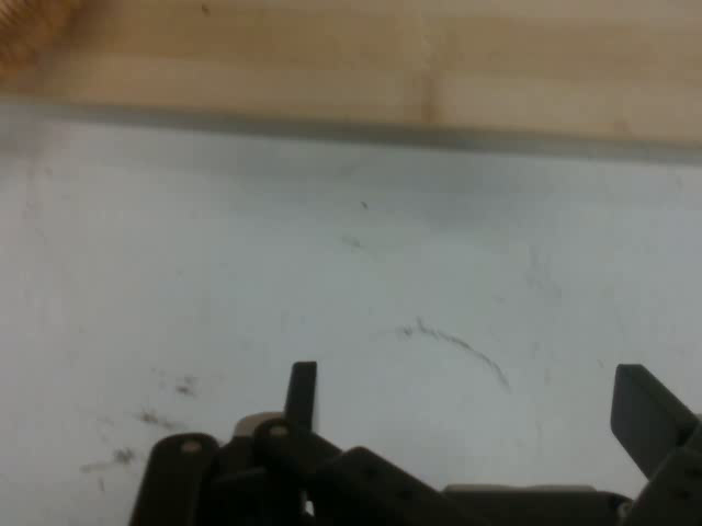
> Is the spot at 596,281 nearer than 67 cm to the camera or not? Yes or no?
Yes.
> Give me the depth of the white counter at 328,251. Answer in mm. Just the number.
312
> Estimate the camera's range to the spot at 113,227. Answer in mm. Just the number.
315
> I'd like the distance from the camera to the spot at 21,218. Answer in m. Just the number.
0.32
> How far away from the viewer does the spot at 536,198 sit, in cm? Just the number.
31
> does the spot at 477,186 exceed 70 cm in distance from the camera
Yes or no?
No.
